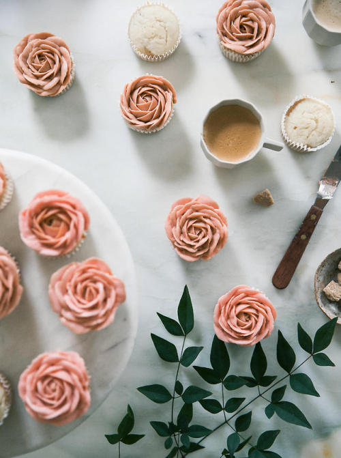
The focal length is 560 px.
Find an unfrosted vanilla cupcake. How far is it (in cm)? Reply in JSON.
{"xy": [307, 124], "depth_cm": 68.9}
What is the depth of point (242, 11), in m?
0.677
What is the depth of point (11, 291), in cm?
54.0
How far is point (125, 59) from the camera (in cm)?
72.1
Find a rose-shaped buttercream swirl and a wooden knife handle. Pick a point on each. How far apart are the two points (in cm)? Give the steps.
Rose-shaped buttercream swirl: at (86, 295), depth ≈ 54.8 cm
Wooden knife handle: at (296, 249), depth ≈ 70.7 cm
Offset across the image ≈ 24.4 cm
Depth offset = 70.7 - 54.8 = 15.9 cm
Total distance = √(offset across the image² + depth offset²) = √(24.4² + 15.9²) = 29.1 cm
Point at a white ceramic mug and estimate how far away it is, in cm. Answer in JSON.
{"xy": [252, 153], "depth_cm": 67.6}
